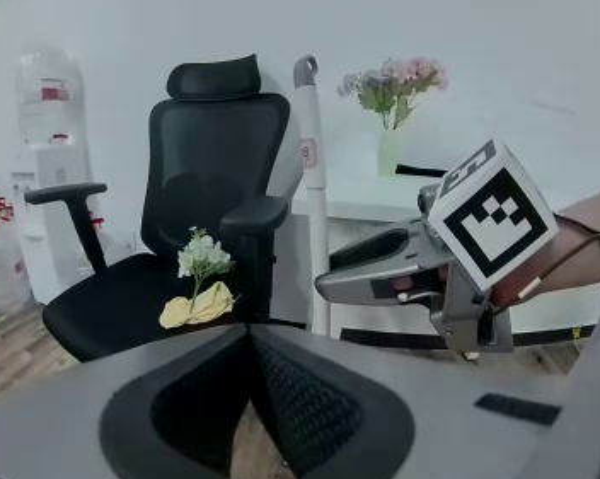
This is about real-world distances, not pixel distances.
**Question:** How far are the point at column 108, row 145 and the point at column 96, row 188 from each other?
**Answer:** 55.8 centimeters

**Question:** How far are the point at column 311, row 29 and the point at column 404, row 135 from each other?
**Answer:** 51.0 centimeters

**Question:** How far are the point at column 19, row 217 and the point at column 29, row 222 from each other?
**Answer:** 10.1 centimeters

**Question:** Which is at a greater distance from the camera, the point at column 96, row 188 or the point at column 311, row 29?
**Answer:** the point at column 311, row 29

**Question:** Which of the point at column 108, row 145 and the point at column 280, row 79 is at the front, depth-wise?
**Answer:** the point at column 280, row 79

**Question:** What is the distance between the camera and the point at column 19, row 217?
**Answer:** 82.1 centimeters

